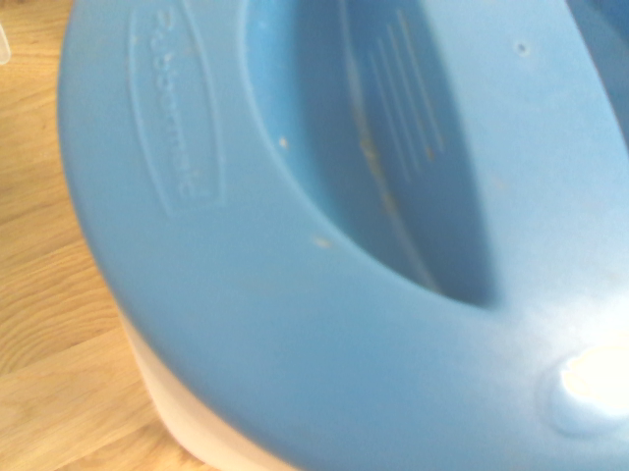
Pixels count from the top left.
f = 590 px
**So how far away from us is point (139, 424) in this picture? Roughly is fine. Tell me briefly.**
About 0.30m.

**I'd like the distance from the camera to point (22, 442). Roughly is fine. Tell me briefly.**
About 0.28m from the camera.

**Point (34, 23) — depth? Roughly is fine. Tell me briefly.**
It's roughly 0.36m from the lens.

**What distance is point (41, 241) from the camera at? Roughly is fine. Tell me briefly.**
Estimated at 0.32m.

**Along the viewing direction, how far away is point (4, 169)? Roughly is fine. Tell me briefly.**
0.33m, roughly.

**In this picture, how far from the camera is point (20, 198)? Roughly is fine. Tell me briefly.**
Roughly 0.32m from the viewpoint.

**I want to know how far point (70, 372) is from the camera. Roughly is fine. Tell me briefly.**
Around 0.30m.

